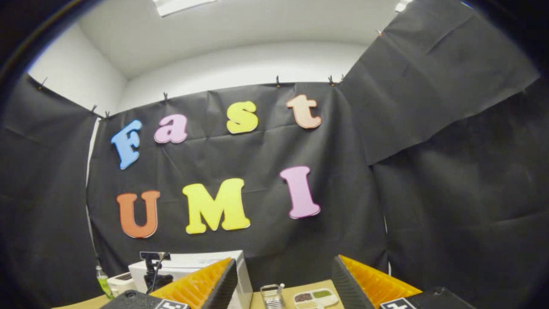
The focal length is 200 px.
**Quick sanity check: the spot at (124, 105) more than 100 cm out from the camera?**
Yes

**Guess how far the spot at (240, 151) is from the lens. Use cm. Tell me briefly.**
It's about 112.2 cm away.

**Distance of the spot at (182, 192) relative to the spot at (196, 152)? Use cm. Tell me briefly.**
Just about 28.6 cm.

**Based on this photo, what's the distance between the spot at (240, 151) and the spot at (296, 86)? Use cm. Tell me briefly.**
Just about 69.5 cm.

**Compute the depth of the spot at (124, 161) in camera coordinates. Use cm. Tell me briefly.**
100.1 cm or so.

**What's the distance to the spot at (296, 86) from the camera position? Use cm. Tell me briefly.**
Around 134.8 cm.

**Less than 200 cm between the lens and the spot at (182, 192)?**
Yes

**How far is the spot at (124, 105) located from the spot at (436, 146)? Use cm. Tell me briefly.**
268.9 cm or so.

